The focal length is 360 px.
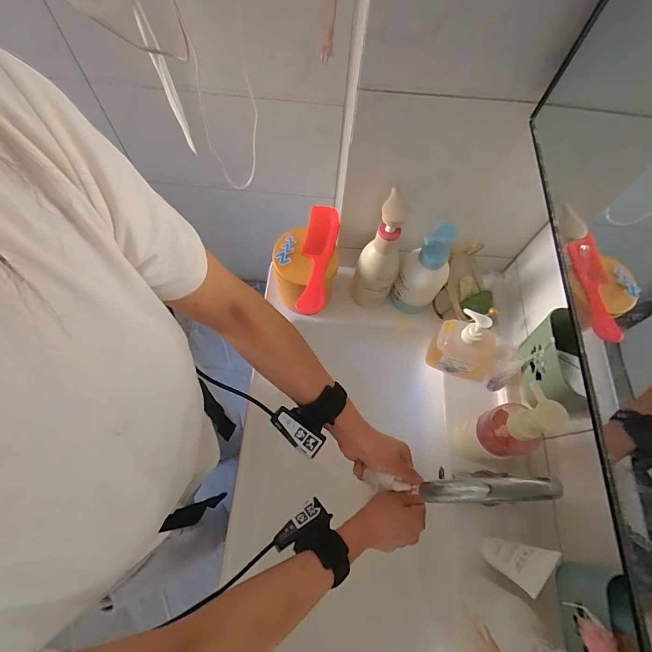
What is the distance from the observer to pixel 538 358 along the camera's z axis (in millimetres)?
499

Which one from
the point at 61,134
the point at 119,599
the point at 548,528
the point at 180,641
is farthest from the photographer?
the point at 548,528

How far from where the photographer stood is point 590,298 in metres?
0.578

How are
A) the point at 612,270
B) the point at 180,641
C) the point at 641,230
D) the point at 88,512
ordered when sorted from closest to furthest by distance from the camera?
the point at 88,512 < the point at 180,641 < the point at 612,270 < the point at 641,230

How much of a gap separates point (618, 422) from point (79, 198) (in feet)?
2.084

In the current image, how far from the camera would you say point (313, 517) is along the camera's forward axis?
44.4 cm

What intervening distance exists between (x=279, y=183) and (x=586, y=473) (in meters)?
1.020

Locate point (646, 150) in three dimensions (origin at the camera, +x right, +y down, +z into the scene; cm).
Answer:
(41.3, -22.7, 46.8)

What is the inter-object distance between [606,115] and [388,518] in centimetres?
54.8

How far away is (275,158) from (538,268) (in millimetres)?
756

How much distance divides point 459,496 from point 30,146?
44.6cm

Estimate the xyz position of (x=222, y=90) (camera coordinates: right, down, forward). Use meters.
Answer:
(-0.236, -0.537, 0.829)

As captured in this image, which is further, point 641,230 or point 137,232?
point 641,230

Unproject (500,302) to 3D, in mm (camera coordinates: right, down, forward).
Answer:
(349, -46, 725)

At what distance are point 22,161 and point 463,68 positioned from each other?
420 mm

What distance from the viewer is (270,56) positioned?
77.7cm

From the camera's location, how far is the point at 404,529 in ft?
1.469

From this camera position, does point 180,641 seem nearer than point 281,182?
Yes

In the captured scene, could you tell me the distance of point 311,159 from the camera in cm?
102.2

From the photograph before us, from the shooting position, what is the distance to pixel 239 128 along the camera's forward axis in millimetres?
910

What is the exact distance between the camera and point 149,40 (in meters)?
0.641

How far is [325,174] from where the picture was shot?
1050 millimetres

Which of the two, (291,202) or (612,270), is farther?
(291,202)
